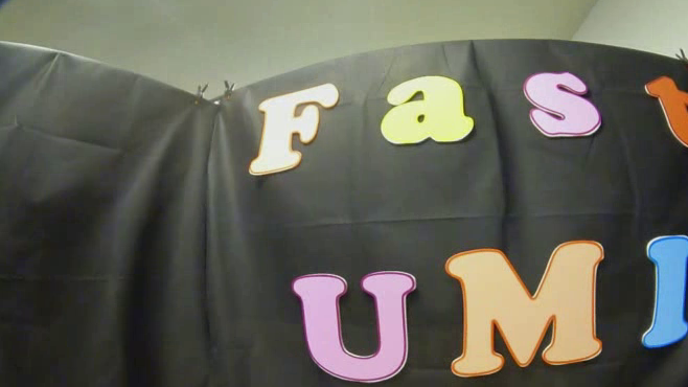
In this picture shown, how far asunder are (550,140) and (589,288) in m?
0.38

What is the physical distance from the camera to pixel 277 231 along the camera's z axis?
0.84m

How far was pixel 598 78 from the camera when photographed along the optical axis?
0.66m

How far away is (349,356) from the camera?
66.2 centimetres

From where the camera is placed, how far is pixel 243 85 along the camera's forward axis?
3.491ft

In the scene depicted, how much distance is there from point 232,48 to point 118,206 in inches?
32.24

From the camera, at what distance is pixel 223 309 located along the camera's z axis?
0.81 meters

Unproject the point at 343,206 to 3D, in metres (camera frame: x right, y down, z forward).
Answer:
(-0.001, 0.034, 0.784)

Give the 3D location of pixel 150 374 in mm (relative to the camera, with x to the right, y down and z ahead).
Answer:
(-520, 481, 629)

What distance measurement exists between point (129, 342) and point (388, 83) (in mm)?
997

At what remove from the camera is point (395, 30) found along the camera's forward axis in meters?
0.90

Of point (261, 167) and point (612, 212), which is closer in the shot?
point (612, 212)

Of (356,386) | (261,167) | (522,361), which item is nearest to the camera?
(522,361)

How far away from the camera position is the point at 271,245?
2.727 ft

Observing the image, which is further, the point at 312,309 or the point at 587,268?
the point at 312,309

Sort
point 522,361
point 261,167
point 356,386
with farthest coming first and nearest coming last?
point 261,167 → point 356,386 → point 522,361

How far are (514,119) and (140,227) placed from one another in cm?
97.3

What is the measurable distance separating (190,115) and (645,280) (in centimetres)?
137.1

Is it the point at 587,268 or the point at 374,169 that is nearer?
the point at 587,268

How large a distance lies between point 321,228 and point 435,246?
272 millimetres

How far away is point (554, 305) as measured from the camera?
1.777 feet

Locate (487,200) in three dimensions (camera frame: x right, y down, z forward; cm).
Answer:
(30.3, 0.5, 66.6)

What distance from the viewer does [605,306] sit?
50.4cm
